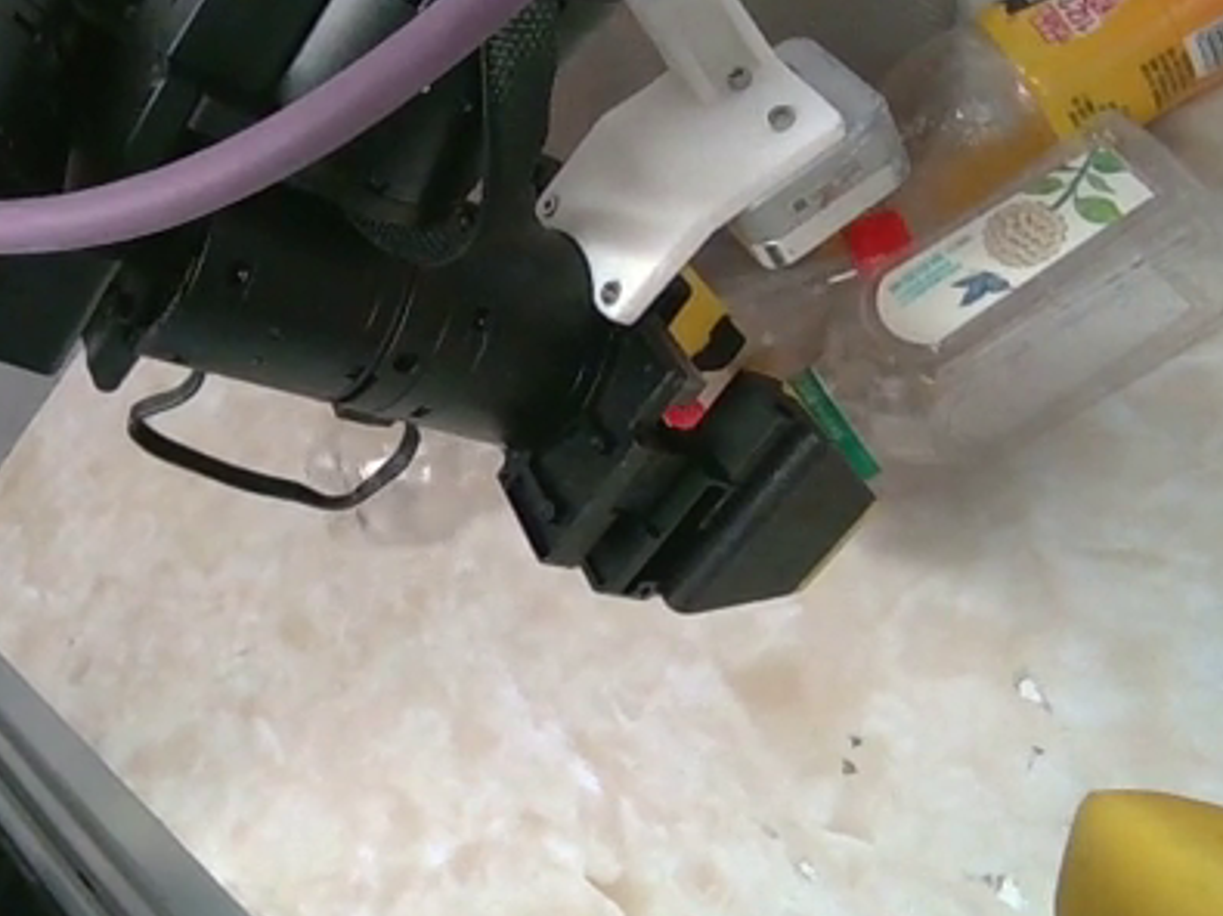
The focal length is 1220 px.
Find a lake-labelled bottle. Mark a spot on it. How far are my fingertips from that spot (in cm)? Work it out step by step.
Where the fingertips would meet: at (463, 853), depth ≈ 9.3 cm
Lake-labelled bottle: at (973, 335), depth ≈ 35.1 cm
Ahead = object depth - fingertip depth = 35.1 - 9.3 = 25.8 cm
Right of the fingertips ≈ 14.9 cm
Down from the fingertips ≈ -5.2 cm
Total distance = √(ahead² + right² + down²) = √(25.8² + 14.9² + (-5.2)²) = 30.2 cm
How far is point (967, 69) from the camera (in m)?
0.393
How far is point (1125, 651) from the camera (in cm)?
32.9
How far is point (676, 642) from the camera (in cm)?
41.4
